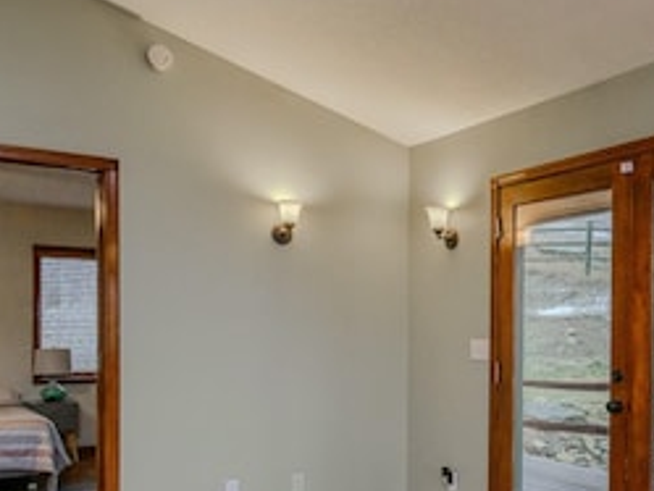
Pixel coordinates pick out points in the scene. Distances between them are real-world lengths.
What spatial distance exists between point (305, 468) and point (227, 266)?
1.23m

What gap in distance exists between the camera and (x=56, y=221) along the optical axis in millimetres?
8371

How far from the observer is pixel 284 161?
15.5 ft

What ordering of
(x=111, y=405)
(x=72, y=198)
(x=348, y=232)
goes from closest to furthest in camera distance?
(x=111, y=405) < (x=348, y=232) < (x=72, y=198)

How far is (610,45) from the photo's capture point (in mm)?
3379

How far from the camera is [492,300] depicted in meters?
4.26

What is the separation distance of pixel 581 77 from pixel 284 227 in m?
1.81

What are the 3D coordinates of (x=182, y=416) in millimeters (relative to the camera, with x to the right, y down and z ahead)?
(-734, 904, 4316)

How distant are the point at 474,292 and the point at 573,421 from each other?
3.31 feet

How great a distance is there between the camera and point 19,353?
804 centimetres

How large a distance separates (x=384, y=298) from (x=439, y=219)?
0.64 metres

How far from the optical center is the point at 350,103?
15.5ft

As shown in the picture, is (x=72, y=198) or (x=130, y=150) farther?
(x=72, y=198)

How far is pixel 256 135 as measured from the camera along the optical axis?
4670 millimetres

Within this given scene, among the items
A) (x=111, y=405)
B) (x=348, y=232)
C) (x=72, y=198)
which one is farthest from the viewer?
(x=72, y=198)

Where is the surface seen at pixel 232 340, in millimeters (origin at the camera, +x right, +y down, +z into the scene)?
(-492, 527, 4492)

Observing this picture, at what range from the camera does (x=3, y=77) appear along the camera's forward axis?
416 centimetres

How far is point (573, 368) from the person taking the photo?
3.75 m

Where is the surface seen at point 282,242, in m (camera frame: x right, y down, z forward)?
(-0.23, 0.00, 4.66)

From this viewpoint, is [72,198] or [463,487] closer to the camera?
[463,487]

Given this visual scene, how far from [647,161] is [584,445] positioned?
1.37 metres

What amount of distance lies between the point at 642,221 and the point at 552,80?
86 centimetres
